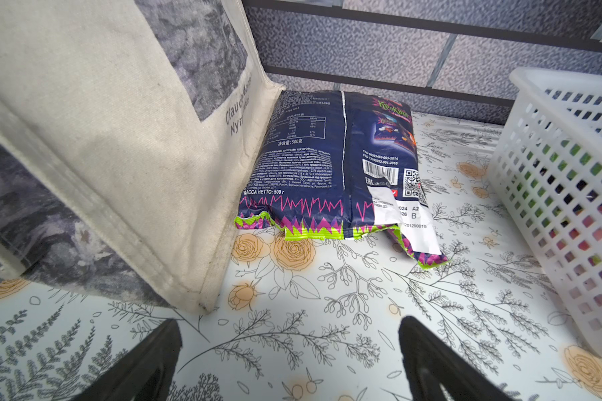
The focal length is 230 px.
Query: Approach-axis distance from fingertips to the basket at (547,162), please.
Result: 4.8 inches
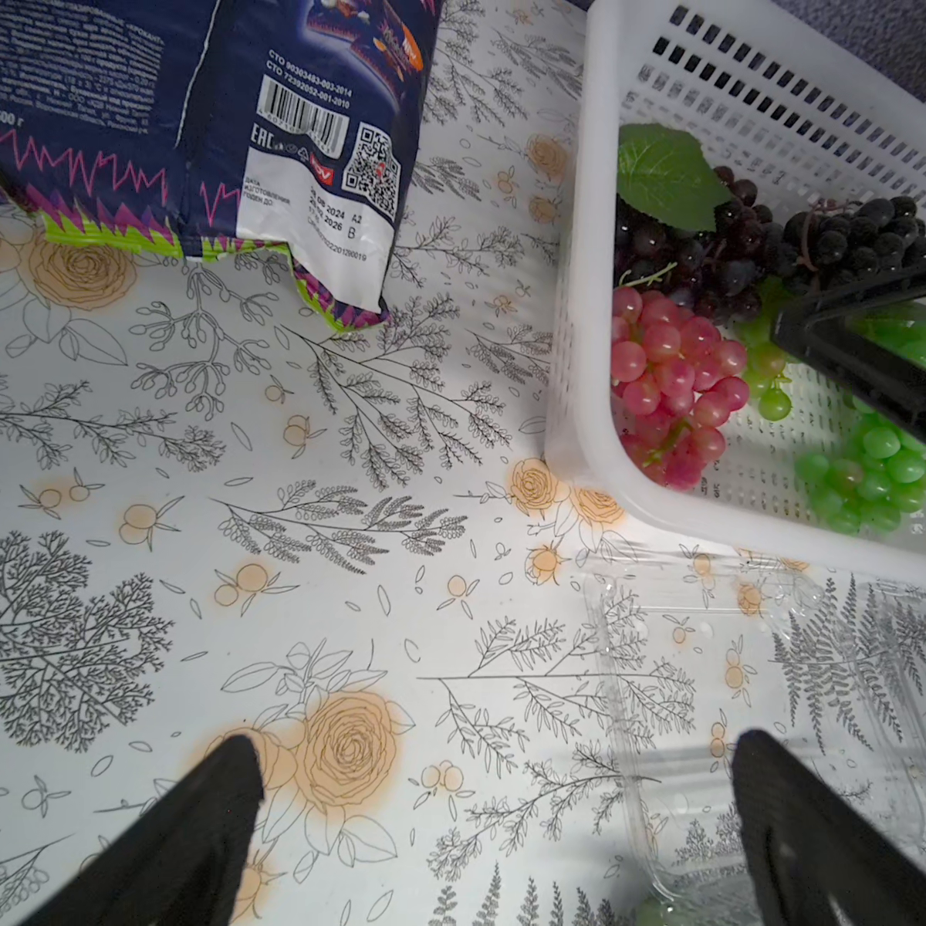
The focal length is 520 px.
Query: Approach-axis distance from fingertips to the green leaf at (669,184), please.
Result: 9.4 inches
